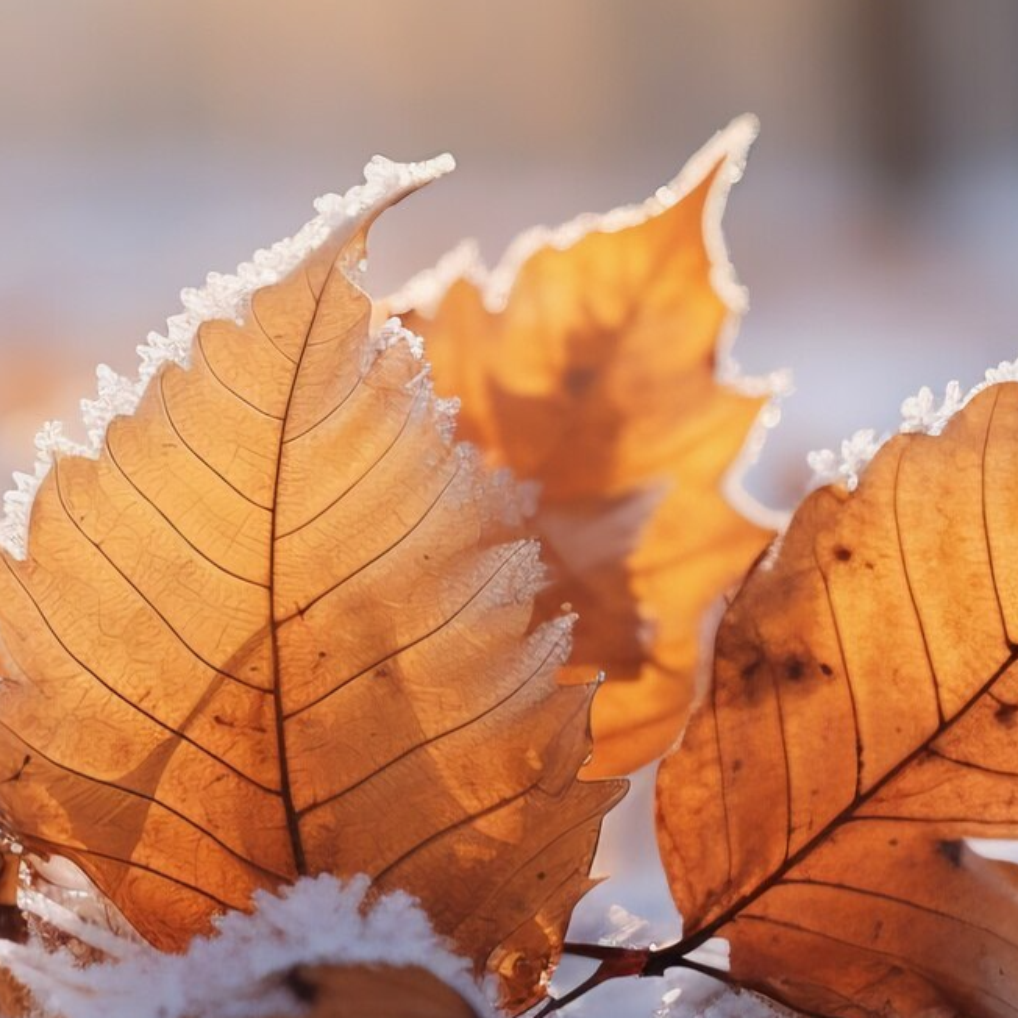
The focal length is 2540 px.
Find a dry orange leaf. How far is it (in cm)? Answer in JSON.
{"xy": [614, 431], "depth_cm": 21.2}
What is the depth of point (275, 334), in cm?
16.1
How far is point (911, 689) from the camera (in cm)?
18.0
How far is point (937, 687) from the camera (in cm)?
18.0
